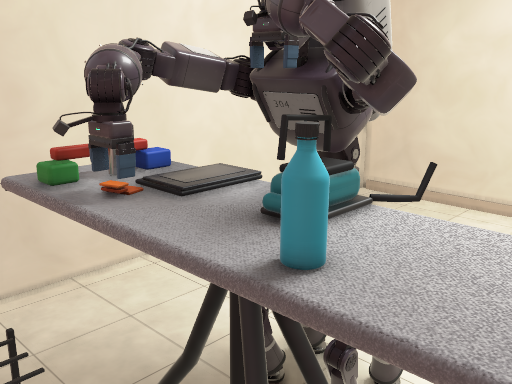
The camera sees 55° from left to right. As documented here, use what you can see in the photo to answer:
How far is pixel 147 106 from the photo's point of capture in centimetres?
285.4

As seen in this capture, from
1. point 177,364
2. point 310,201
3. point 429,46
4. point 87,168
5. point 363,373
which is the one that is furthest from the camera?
point 429,46

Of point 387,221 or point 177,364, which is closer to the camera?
point 387,221

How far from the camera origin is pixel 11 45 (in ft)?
7.43

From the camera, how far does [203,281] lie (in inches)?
104.77

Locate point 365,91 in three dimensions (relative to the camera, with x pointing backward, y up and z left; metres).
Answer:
(-0.994, 0.205, -0.223)

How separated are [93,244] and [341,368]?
177.8cm

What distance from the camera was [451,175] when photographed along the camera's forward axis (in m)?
4.17

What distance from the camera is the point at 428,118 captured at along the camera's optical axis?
13.839 feet

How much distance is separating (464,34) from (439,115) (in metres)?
0.67

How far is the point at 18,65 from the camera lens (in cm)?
230.2

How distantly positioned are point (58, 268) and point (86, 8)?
1.37 metres

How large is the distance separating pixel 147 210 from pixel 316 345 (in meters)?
1.24

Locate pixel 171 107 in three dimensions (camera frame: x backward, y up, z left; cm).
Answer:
(-297.8, 51.6, 51.6)

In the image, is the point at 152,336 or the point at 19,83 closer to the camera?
the point at 152,336

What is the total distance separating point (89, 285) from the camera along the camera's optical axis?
102.42 inches

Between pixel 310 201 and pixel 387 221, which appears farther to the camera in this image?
pixel 387 221

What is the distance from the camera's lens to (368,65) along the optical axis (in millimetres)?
863

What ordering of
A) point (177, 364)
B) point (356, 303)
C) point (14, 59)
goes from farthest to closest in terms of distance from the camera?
point (14, 59), point (177, 364), point (356, 303)

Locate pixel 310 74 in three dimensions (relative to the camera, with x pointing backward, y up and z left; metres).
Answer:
(-1.306, 0.314, -0.146)

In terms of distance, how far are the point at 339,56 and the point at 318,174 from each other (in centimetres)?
30.8

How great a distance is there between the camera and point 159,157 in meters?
1.34

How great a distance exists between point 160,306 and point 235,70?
1.35 m
